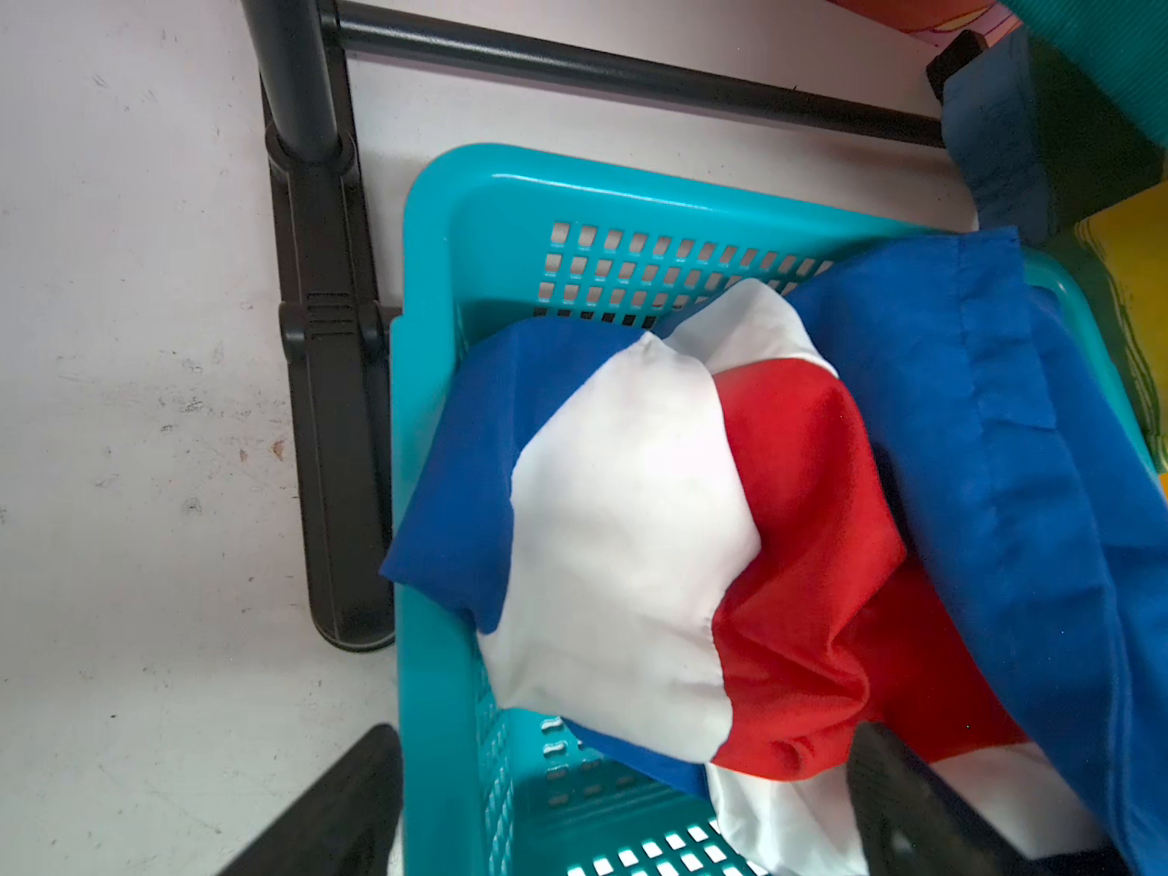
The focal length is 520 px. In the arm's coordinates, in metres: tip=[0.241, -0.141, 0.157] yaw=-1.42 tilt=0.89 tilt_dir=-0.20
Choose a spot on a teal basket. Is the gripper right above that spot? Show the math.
Teal basket: at (546, 842)
Spot straight below the gripper: (547, 726)
Offset right in the image ≈ 0.025 m
Offset up in the image ≈ -0.047 m
Image right, in the arm's axes = (cos(yaw), sin(yaw)) = (cos(-1.42), sin(-1.42)) = (0.150, -0.989)
Image up, in the arm's axes = (-sin(yaw), cos(yaw)) = (0.989, 0.150)
Move = offset right × image right + offset up × image up = 0.025 × (0.150, -0.989) + (-0.047) × (0.989, 0.150) = (-0.043, -0.032) m
New position = tip + move = (0.241, -0.141) + (-0.043, -0.032) = (0.198, -0.173) m
Length of the move = √((-0.043)² + (-0.032)²) = 0.054 m
Lined up (within 0.02 m)? 0.054 ≥ 0.02, so no
